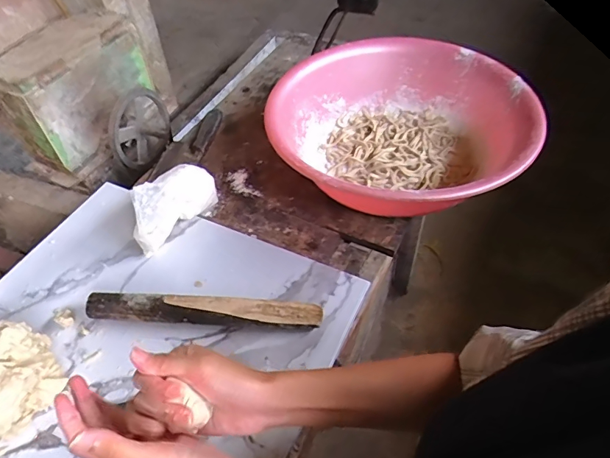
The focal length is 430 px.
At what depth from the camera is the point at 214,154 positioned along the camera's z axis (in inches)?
31.10

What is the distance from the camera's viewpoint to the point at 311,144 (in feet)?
2.54

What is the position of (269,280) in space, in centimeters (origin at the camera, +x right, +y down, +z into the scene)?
(-5.0, 7.3, 60.7)

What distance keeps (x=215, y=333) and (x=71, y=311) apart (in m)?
0.20

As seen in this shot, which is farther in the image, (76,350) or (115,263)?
(115,263)

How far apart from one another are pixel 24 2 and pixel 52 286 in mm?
1514

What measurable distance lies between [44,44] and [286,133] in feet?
2.09

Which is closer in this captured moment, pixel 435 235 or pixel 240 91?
pixel 240 91

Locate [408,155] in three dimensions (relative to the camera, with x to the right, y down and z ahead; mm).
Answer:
(177, -125, 737)

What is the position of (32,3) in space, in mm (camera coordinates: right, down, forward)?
(-1034, -857, 1635)

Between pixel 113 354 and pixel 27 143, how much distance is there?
713 mm

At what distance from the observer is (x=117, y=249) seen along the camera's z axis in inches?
25.74

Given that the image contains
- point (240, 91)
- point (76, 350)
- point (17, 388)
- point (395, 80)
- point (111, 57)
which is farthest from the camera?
point (111, 57)

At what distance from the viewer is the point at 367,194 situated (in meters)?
0.56

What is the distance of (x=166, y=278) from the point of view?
0.62 m

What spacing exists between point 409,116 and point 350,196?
0.33 metres

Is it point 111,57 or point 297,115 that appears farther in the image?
point 111,57

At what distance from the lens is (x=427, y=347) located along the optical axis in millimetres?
1541

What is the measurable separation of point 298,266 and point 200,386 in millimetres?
308

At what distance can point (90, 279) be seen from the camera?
625 mm

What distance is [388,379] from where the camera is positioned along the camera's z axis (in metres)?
0.37

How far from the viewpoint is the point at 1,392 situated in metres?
0.46

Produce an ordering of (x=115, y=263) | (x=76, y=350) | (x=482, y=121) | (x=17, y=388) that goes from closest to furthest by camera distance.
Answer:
(x=17, y=388) → (x=76, y=350) → (x=115, y=263) → (x=482, y=121)
